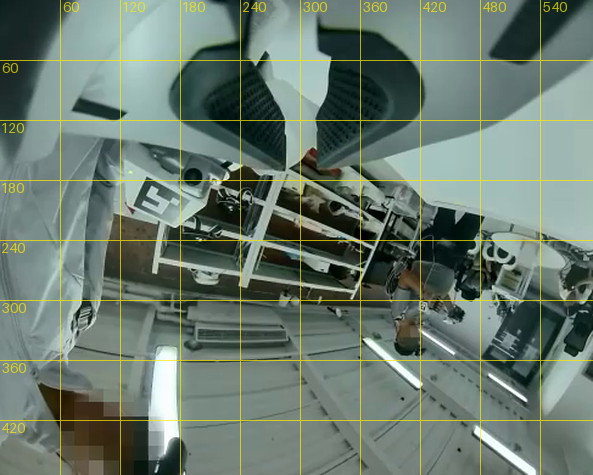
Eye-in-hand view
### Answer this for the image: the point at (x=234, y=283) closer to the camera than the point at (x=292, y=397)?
no

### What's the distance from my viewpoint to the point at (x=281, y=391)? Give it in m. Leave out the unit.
1.87

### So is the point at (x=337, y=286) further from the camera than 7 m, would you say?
no

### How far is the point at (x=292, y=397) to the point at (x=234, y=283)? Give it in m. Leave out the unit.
2.02

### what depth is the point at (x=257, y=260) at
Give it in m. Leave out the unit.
2.63

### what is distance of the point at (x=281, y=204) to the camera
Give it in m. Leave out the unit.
2.83

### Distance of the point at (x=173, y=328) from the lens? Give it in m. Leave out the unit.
2.26

